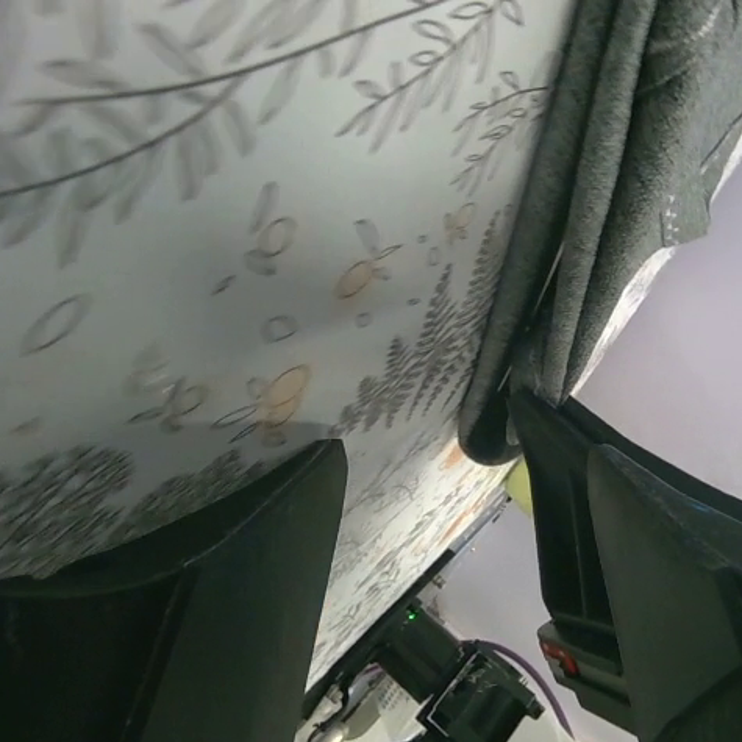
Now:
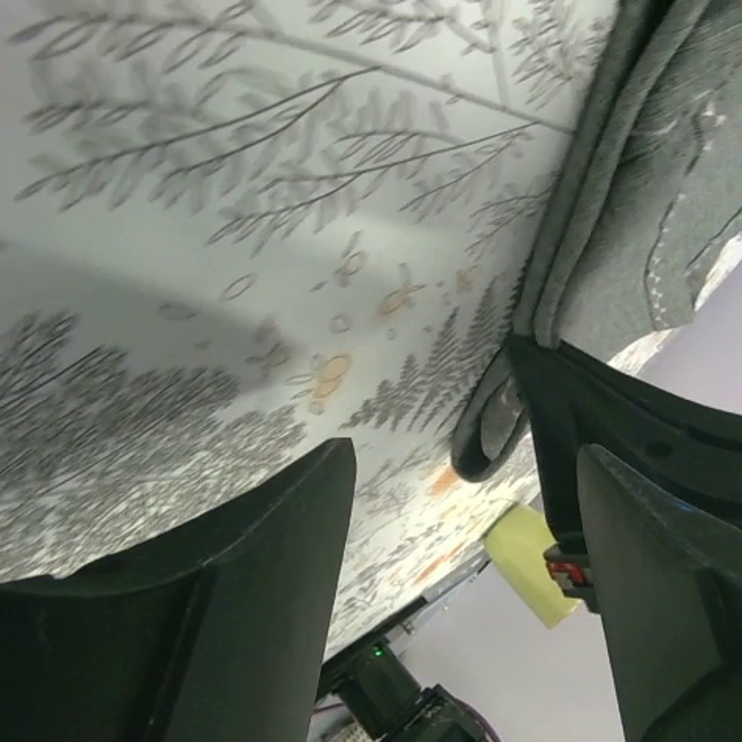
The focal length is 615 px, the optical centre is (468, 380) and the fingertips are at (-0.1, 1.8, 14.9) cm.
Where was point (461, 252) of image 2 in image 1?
[446, 186]
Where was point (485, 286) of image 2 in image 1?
[484, 227]
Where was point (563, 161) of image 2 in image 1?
[572, 33]
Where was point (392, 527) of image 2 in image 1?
[407, 511]
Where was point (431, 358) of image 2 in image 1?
[425, 334]
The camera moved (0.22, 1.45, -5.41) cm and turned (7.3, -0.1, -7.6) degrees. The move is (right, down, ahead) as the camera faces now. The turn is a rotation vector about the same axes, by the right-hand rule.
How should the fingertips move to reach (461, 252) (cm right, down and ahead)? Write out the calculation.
In image 1: (446, 186)
Lens distortion: small
Without the rotation = (446, 186) rotated by (-7.3, 0.1, 7.6) degrees = (468, 268)
Shift in y = 268 − 252 = 16 px
Pixels from centre = 268 − 380 = -112 px
Depth = (focal length × move down − pixels from centre × move ahead) / shift = (615 × 1.45 − (-112) × (-5.41)) / 16 = (891.75 − 605.92) / 16 = 285.83 / 16 = 17.9 cm
Right of the camera = (x − centre x) × depth / focal length = (461 − 468) × 17.9 / 615 = -0.2 cm
Down from the camera = (y − centre y) × depth / focal length = (252 − 380) × 17.9 / 615 = -3.7 cm
From the fingertips = (right, down, depth) − fingertips = (-0.2, -3.7, 17.9) − (-0.1, 1.8, 14.9) = (-0.1, -5.5, 3.0) cm
Between the fingers? no
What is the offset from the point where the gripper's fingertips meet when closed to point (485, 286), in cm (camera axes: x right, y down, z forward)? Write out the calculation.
In image 1: (484, 227)
Lens distortion: small
Without the rotation = (484, 227) rotated by (-7.3, 0.1, 7.6) degrees = (499, 311)
Shift in y = 311 − 286 = 25 px
Pixels from centre = 311 − 380 = -69 px
Depth = (focal length × move down − pixels from centre × move ahead) / shift = (615 × 1.45 − (-69) × (-5.41)) / 25 = (891.75 − 373.29) / 25 = 518.46 / 25 = 20.7 cm
Right of the camera = (x − centre x) × depth / focal length = (485 − 468) × 20.7 / 615 = 0.6 cm
Down from the camera = (y − centre y) × depth / focal length = (286 − 380) × 20.7 / 615 = -3.2 cm
From the fingertips = (right, down, depth) − fingertips = (0.6, -3.2, 20.7) − (-0.1, 1.8, 14.9) = (0.7, -5.0, 5.8) cm
Between the fingers? no
